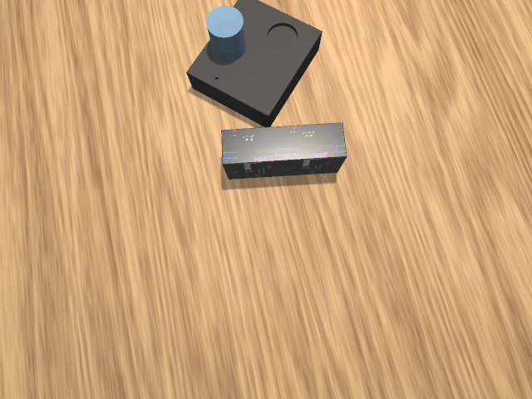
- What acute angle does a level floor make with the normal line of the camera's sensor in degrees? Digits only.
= 77
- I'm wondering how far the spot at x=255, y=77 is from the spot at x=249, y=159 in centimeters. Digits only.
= 11.6
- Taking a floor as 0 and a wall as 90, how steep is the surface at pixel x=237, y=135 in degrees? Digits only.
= 0
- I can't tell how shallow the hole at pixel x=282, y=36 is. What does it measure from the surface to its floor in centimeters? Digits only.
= 0.5
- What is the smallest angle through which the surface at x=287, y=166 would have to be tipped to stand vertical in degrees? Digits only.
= 0
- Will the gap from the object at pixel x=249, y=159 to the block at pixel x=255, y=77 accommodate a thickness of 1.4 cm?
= Yes
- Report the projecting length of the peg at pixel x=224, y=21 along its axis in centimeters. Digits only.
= 4.4
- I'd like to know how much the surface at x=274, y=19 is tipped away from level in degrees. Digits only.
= 2
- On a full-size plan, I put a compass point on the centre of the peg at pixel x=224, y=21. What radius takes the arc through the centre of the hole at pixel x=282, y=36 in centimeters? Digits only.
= 6.9
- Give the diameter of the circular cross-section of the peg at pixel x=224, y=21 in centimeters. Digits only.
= 4.3
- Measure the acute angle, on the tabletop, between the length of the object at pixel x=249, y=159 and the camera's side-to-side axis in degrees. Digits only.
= 3
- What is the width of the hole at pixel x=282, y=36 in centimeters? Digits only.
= 3.9
